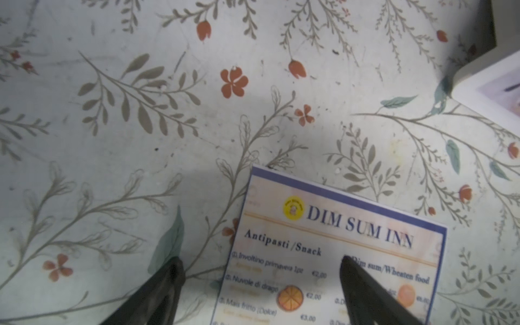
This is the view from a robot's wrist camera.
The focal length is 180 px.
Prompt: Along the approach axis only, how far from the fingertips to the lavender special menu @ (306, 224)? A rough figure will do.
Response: approximately 2 cm

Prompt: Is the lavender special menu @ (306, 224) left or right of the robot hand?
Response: right

